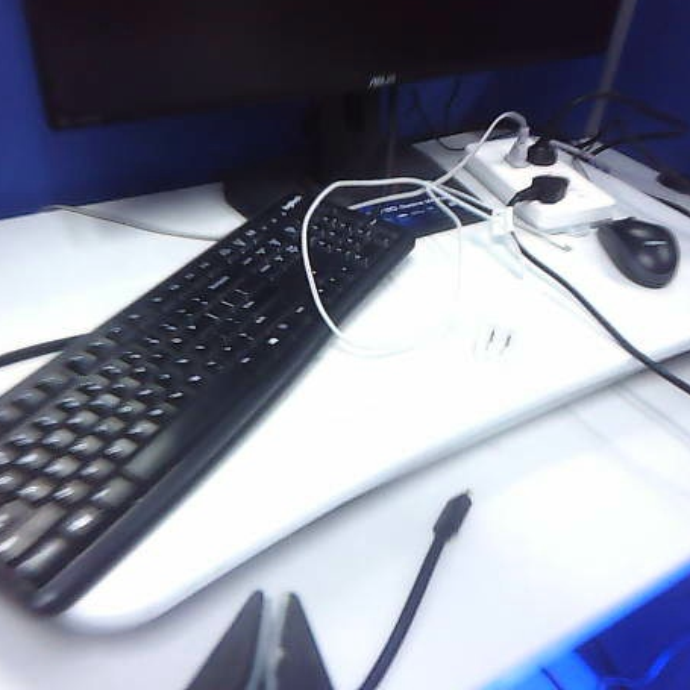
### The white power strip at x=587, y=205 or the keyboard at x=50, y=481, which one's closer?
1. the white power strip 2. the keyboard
2. the keyboard

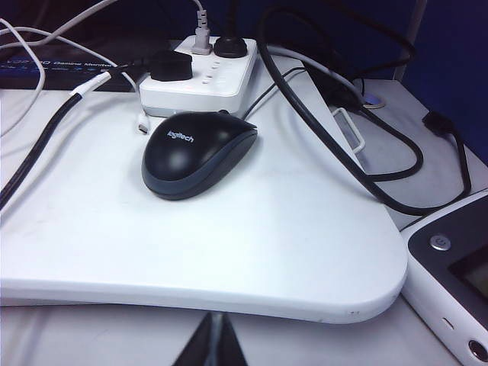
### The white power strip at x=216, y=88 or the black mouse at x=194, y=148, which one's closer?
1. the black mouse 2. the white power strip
1. the black mouse

